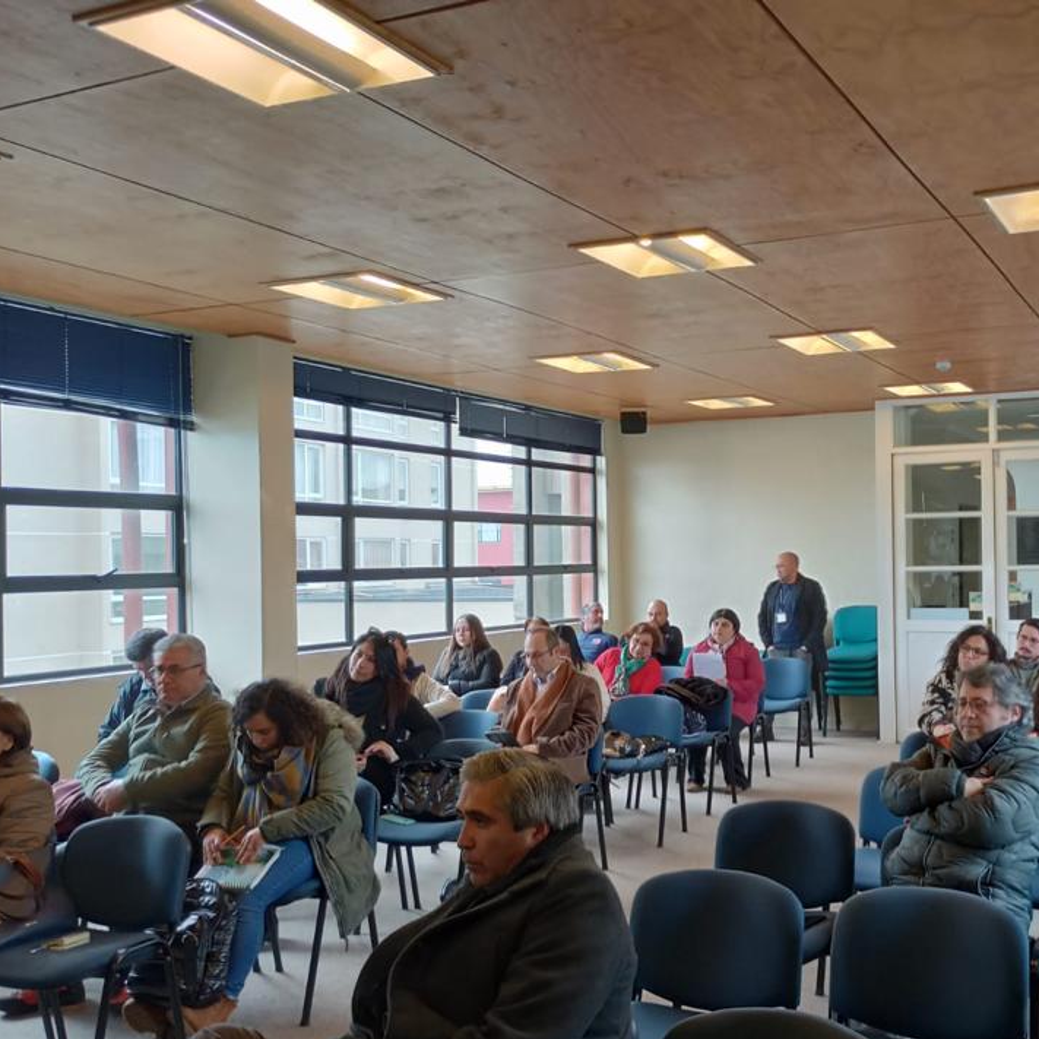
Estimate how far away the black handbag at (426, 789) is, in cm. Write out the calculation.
Opposite edges: (394, 794), (459, 793)
True span ≈ 29.3 cm
Span in the image = √((459 − 394)² + (794 − 793)²) = 65 px
Focal length ≈ 1160 px
Depth = focal length × true span / span in the image = 1160 × 29.3 / 65 = 522.9 cm
